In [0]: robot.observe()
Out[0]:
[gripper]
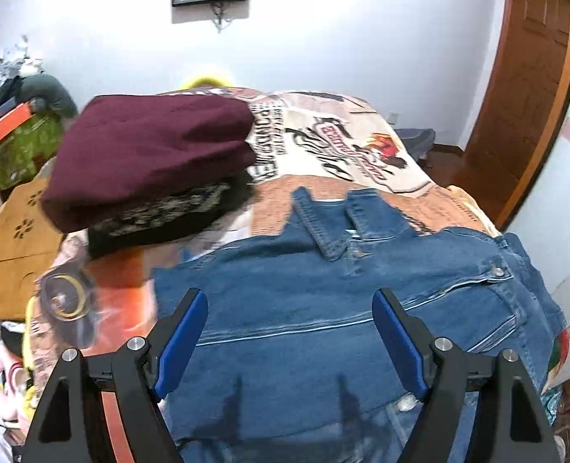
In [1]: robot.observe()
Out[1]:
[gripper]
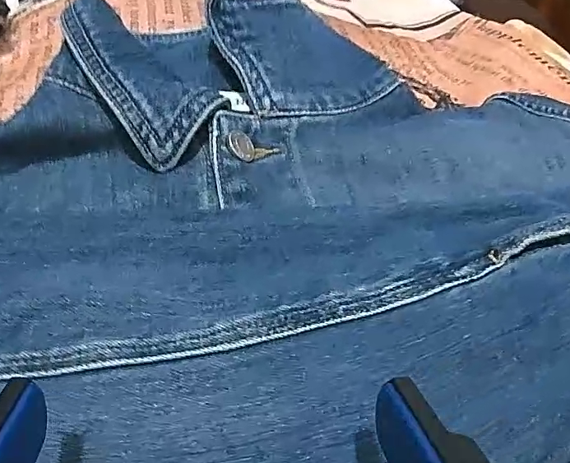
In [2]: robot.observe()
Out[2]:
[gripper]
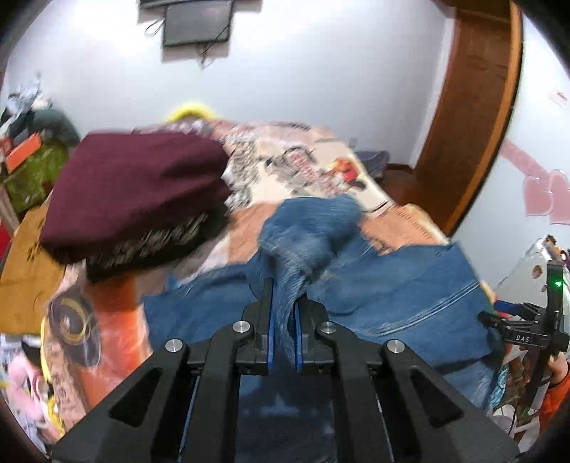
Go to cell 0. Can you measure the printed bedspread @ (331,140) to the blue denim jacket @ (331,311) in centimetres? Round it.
Around 49 centimeters.

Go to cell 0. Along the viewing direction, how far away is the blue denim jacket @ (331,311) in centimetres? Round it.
Around 27 centimeters.

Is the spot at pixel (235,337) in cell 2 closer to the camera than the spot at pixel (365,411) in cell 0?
Yep.

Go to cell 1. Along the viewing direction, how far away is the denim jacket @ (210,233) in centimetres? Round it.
Around 20 centimeters.

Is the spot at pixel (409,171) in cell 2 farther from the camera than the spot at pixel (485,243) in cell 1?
Yep.

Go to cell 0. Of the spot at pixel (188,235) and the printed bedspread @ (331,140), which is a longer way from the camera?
The printed bedspread @ (331,140).

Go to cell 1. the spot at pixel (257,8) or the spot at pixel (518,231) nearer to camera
The spot at pixel (518,231).

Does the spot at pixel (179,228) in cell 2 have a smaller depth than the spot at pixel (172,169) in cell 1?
Nope.

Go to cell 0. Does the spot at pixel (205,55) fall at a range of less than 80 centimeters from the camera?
Nope.

